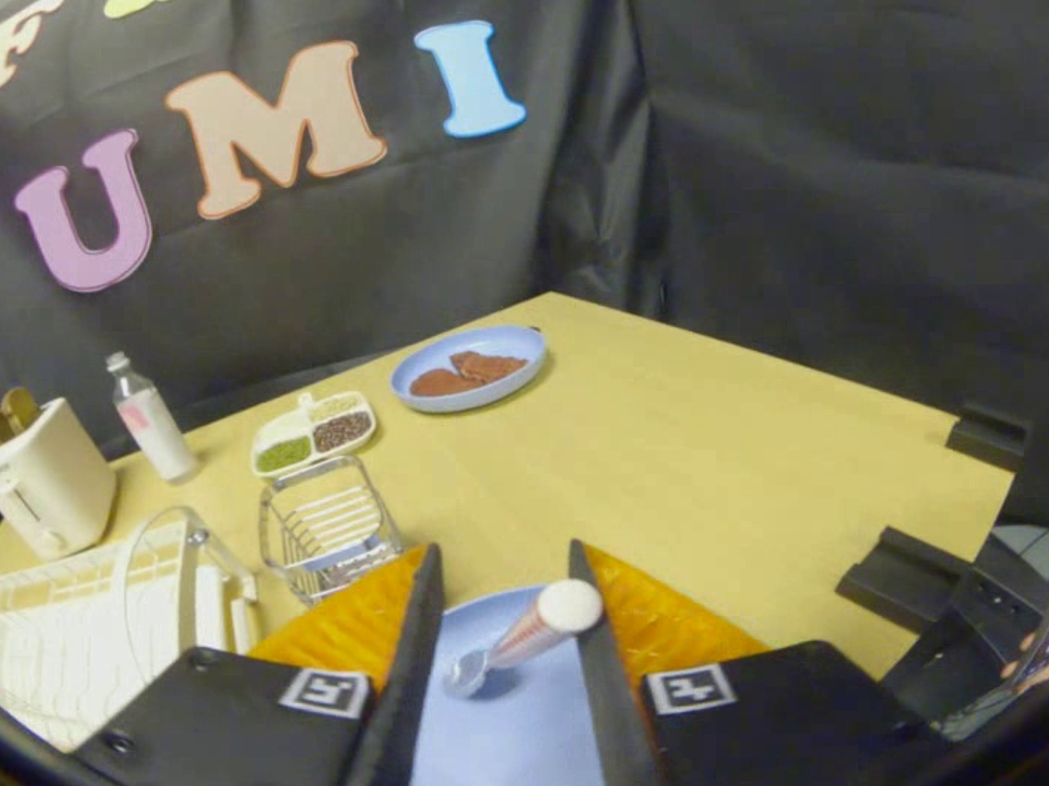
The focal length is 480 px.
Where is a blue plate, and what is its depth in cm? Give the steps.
Location: (512, 341)
Edge pixels: (391, 389), (545, 350)
Size in pixels = √((545 - 391)² + (389 - 350)²) = 159 px
Physical size ≈ 21.3 cm
Depth = focal length · physical size / size in pixels = 480 · 21.3 / 159 = 64.3 cm
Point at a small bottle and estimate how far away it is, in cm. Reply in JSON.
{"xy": [138, 397], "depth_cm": 45.9}
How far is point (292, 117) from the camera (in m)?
0.73
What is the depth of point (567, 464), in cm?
42.0
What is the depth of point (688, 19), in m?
0.77
